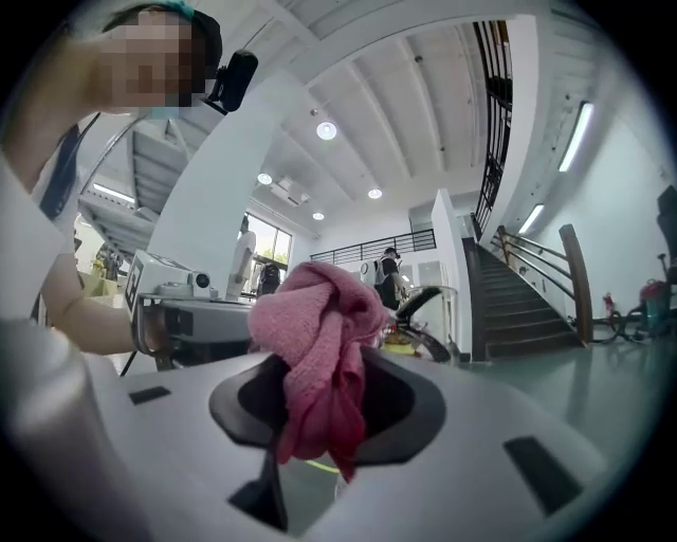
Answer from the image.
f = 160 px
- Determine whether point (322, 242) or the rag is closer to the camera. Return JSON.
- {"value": "rag"}
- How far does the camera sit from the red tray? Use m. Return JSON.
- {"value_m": null}
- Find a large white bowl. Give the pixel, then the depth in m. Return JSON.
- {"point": null, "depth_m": null}
